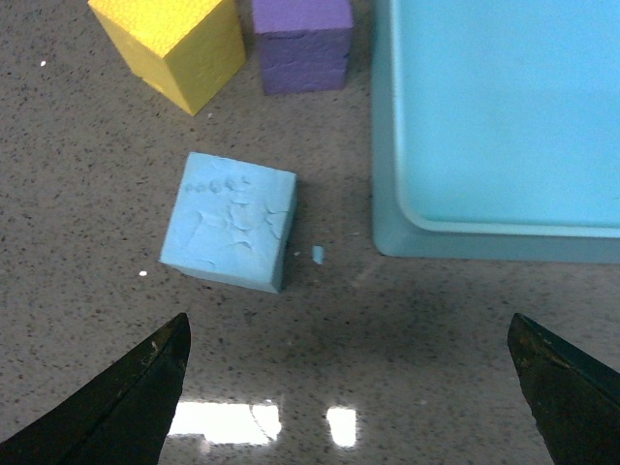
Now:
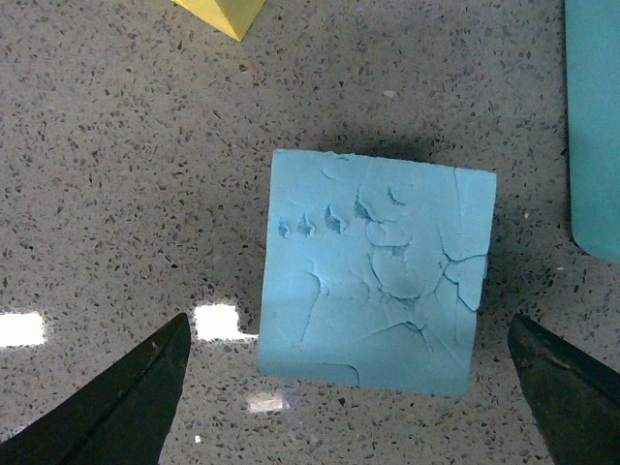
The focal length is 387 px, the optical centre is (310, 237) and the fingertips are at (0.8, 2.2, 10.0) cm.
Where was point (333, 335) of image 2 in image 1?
[204, 244]
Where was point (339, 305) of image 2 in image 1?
[210, 229]
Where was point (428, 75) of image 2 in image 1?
[297, 146]
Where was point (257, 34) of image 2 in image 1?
[203, 114]
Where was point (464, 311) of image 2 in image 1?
[273, 238]
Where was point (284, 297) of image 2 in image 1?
[181, 222]
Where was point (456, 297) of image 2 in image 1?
[270, 231]
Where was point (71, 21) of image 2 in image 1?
[96, 93]
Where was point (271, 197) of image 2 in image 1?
[185, 173]
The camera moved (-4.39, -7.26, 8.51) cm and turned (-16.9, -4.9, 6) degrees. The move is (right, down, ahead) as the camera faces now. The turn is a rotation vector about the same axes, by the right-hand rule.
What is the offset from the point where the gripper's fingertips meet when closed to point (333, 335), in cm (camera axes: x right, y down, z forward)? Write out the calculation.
Match in image 1: (204, 244)
Lens distortion: small
With the camera's turn undone = (204, 244) rotated by (16.9, 4.9, -6) degrees = (231, 138)
Disparity in y = 138 - 335 = -197 px
Pixels from centre = 138 - 237 = -99 px
Depth = (focal length * move down - pixels from centre * move ahead) / disparity = (387 * (-7.26) - (-99) * 8.51) / (-197) = (-2809.62 - (-842.49)) / (-197) = -1967.13 / (-197) = 10.0 cm
Right of the camera = (x - centre x) * depth / focal length = (333 - 310) * 10.0 / 387 = 0.6 cm
Down from the camera = (y - centre y) * depth / focal length = (335 - 237) * 10.0 / 387 = 2.5 cm
From the fingertips = (right, down, depth) - fingertips = (0.6, 2.5, 10.0) - (0.8, 2.2, 10.0) = (-0.2, 0.3, 0.0) cm
Between the fingers? yes
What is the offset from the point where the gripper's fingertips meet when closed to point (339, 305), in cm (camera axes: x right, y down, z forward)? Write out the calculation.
Match in image 1: (210, 229)
Lens distortion: small
With the camera's turn undone = (210, 229) rotated by (16.9, 4.9, -6) degrees = (235, 121)
Disparity in y = 121 - 305 = -184 px
Pixels from centre = 121 - 237 = -116 px
Depth = (focal length * move down - pixels from centre * move ahead) / disparity = (387 * (-7.26) - (-116) * 8.51) / (-184) = (-2809.62 - (-987.16)) / (-184) = -1822.46 / (-184) = 9.9 cm
Right of the camera = (x - centre x) * depth / focal length = (339 - 310) * 9.9 / 387 = 0.7 cm
Down from the camera = (y - centre y) * depth / focal length = (305 - 237) * 9.9 / 387 = 1.7 cm
From the fingertips = (right, down, depth) - fingertips = (0.7, 1.7, 9.9) - (0.8, 2.2, 10.0) = (-0.1, -0.5, -0.1) cm
Between the fingers? yes
